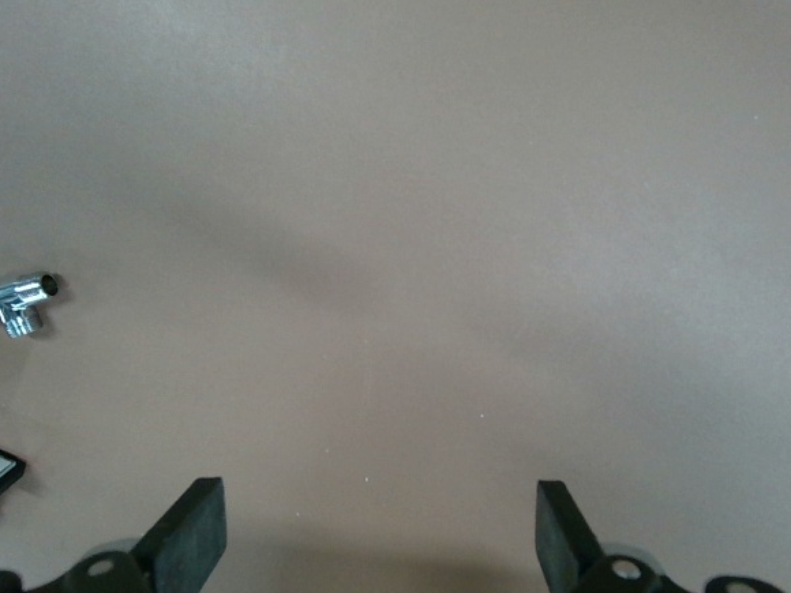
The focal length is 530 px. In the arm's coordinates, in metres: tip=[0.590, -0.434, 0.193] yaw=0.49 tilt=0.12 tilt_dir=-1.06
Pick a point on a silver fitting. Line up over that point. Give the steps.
Silver fitting: pixel (10, 300)
Going straight down, the gripper lands at: (397, 341)
Error right in the picture: about -0.248 m
Error up in the picture: about 0.036 m
Picture right, in the arm's axes = (cos(yaw), sin(yaw)) = (cos(0.49), sin(0.49)) = (0.882, 0.471)
Picture up, in the arm's axes = (-sin(yaw), cos(yaw)) = (-0.471, 0.882)
Move = error right * picture right + error up * picture up = -0.248 * (0.882, 0.471) + 0.036 * (-0.471, 0.882) = (-0.236, -0.085) m
New position = tip + move = (0.590, -0.434) + (-0.236, -0.085) = (0.354, -0.519) m
Length of the move = sqrt((-0.236)^2 + (-0.085)^2) = 0.251 m
Lined up before the move (within 0.02 m)? 0.251 >= 0.02, so no
